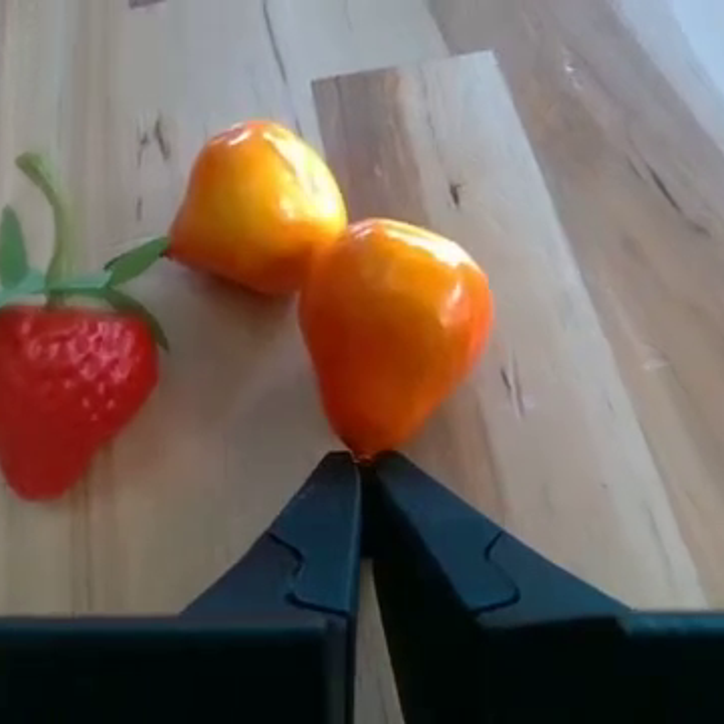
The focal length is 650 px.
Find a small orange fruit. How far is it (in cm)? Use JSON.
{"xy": [397, 294], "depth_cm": 9.4}
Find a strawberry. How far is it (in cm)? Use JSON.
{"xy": [57, 358], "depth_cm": 9.7}
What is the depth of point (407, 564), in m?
0.076
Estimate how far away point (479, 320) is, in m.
0.100
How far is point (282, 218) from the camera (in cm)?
11.1
